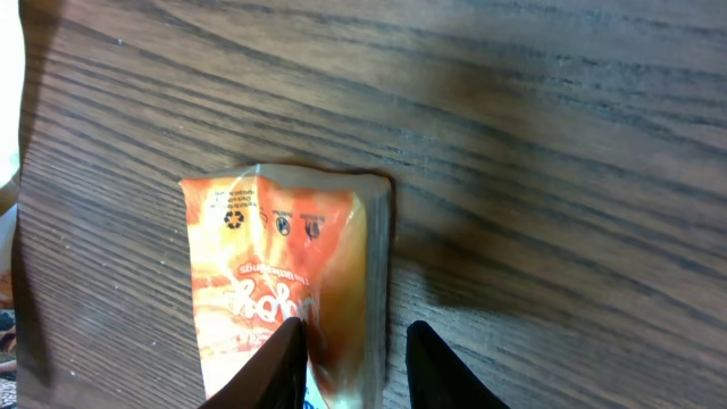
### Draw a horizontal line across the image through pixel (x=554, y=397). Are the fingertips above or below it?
above

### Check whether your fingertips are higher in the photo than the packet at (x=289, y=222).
no

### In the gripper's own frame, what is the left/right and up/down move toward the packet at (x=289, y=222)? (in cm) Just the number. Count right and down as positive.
(-1.8, -2.8)

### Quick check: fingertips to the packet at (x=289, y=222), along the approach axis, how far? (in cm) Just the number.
1.1

